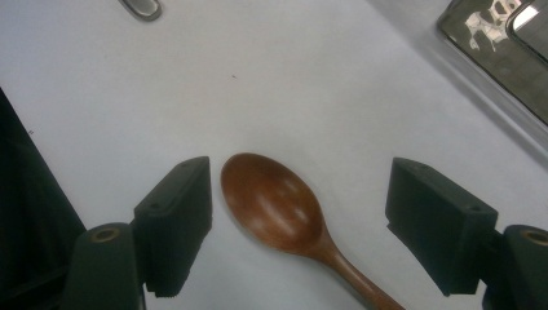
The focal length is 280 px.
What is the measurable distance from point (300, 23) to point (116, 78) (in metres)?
0.132

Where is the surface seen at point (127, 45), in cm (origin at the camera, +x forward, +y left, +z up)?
(19.6, 10.3, 7.7)

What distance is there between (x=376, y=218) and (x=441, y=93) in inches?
3.72

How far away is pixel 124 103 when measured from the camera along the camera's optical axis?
0.608 ft

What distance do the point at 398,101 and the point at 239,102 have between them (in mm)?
104

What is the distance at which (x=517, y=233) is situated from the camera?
6.2cm

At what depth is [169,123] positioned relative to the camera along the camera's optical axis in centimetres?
18.2

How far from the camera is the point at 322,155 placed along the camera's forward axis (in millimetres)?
175

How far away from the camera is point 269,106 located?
0.602 feet

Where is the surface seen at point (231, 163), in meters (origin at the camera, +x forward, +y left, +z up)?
(0.155, 0.023, -0.004)

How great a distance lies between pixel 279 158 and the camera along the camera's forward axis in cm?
17.5

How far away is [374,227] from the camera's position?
164mm

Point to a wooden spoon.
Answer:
(278, 207)

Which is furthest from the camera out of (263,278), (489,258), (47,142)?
(47,142)

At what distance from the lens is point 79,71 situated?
0.628 feet

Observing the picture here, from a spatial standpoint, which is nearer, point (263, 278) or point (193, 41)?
point (263, 278)

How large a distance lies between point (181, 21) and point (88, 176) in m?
0.123

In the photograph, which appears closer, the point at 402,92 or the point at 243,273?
the point at 243,273
